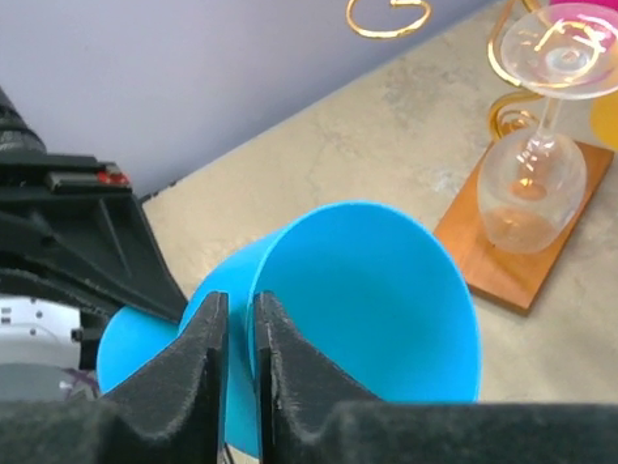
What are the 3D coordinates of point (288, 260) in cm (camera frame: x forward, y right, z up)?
(19.1, -0.8, -1.0)

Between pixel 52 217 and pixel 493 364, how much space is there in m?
0.444

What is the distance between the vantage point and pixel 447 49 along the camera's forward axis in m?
0.815

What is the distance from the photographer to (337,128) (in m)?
0.783

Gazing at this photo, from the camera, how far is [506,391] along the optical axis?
0.551m

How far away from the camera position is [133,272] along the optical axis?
290 millimetres

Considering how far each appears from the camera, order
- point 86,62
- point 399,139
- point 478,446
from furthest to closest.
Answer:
point 399,139
point 86,62
point 478,446

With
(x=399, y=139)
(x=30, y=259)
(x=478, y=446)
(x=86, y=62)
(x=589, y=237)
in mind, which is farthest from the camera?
(x=399, y=139)

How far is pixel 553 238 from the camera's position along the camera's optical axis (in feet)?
1.450

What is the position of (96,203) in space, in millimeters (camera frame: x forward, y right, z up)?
(294, -115, 15)

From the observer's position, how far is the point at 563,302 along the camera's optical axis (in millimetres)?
584

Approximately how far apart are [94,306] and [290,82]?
60.2cm

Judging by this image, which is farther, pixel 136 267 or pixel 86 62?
pixel 86 62

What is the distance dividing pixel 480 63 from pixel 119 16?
0.468 metres

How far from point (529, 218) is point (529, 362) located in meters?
0.204

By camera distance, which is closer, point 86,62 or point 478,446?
point 478,446

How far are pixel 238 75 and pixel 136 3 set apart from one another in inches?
6.86

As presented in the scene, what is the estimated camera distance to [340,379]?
0.089 metres

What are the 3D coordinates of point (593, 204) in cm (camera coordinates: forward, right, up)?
(63.5, 29.8, 2.9)

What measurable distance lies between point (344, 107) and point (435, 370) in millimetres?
648

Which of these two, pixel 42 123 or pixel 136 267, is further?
pixel 42 123

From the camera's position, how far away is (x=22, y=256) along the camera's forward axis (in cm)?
26.4

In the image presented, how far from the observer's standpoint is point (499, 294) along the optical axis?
58.3cm
